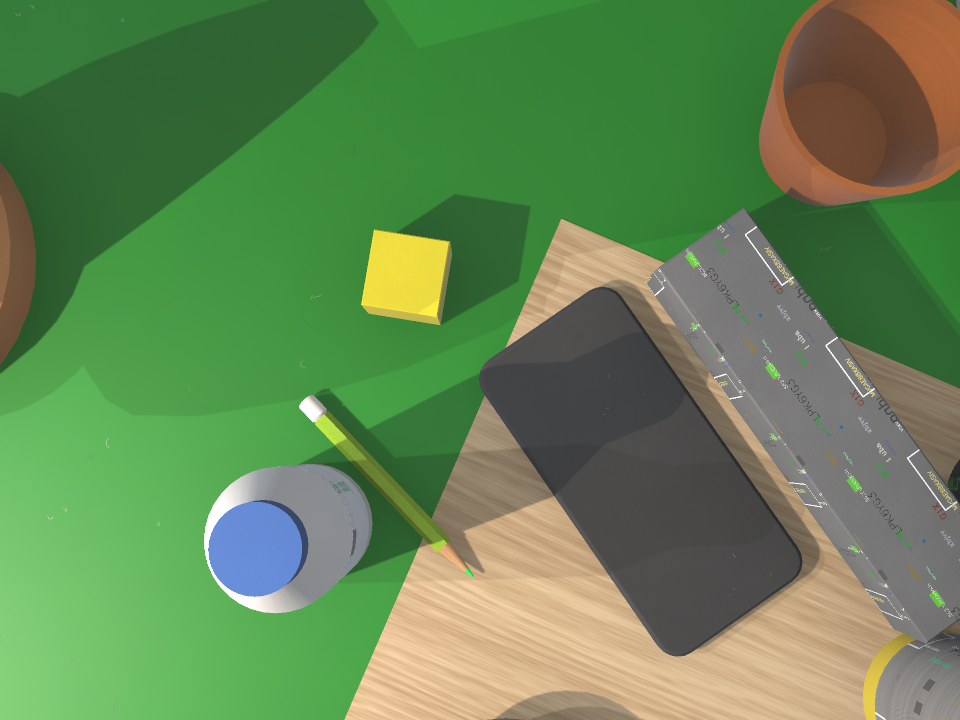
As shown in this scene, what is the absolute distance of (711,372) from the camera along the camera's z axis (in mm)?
488

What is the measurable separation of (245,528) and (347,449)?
11.9 centimetres

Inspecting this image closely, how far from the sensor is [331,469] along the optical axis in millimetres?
472

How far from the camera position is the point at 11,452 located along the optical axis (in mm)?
490

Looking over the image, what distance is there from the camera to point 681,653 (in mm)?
475

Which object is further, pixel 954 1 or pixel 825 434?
pixel 954 1

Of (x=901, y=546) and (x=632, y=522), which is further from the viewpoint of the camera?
(x=632, y=522)

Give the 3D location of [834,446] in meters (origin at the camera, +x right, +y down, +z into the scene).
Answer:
(0.140, 0.034, 0.452)

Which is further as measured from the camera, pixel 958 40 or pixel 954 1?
pixel 954 1

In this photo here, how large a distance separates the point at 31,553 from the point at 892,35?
0.41 meters

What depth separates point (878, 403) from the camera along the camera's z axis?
45.3 centimetres

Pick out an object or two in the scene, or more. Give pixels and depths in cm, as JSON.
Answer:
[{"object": "cup", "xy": [865, 101], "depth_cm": 49.7}, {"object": "box", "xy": [820, 421], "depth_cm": 45.3}]

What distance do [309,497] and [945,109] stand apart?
28.8 cm

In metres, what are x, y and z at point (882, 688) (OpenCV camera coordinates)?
(0.162, 0.132, 0.461)

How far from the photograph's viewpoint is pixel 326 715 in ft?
1.58

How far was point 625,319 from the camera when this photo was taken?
0.48m

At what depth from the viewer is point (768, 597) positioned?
1.567ft

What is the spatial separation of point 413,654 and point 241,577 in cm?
13.9
